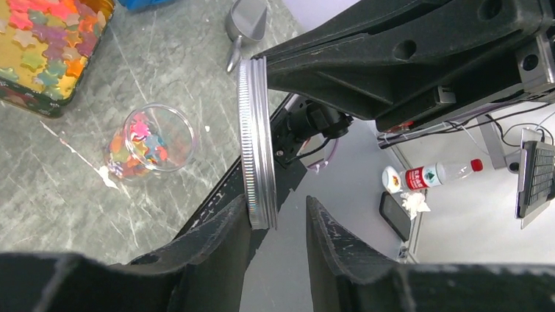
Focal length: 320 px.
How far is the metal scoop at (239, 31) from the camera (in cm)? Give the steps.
True size ≈ 6.6 cm
Opposite edges: (226, 19), (253, 43)
Size in the image = √((253 - 226)² + (43 - 19)²) = 36 px
Depth = focal length × true size / size in the image = 320 × 6.6 / 36 = 58.7 cm
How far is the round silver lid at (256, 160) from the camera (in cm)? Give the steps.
True size ≈ 7.4 cm
Opposite edges: (249, 60), (262, 228)
Size in the image = √((262 - 249)² + (228 - 60)²) = 169 px
Depth = focal length × true size / size in the image = 320 × 7.4 / 169 = 14.0 cm
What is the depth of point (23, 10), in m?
0.381
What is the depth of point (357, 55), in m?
0.144
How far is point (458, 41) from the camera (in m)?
0.121
